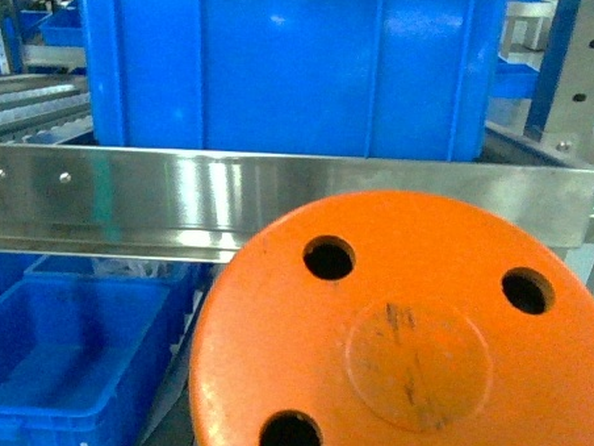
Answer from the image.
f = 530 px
Query: Give the depth of the orange cap at column 418, row 382 relative to the camera. Give it in centimeters. Round it.
Result: 7
Query: The point at column 426, row 24 vs the point at column 548, row 165: is the first one nearer the camera?
Result: Yep
Query: Of the two, the point at column 180, row 54 and the point at column 167, row 440, which is closest to the camera?
Result: point at column 167, row 440
